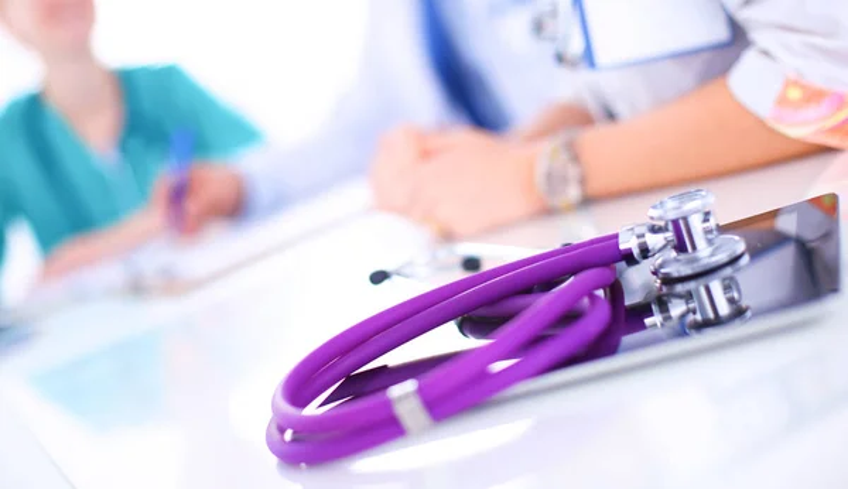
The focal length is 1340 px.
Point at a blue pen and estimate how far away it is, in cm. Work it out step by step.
Location: (180, 175)
Edges: (177, 229), (183, 130)
Span in pixels = √((183 - 177)² + (229 - 130)²) = 99 px
Actual span ≈ 13.0 cm
Distance from the camera = focal length × actual span / span in pixels = 1340 × 13.0 / 99 = 176.0 cm
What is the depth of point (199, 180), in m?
1.712
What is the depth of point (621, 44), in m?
0.995
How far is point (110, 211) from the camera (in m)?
1.869
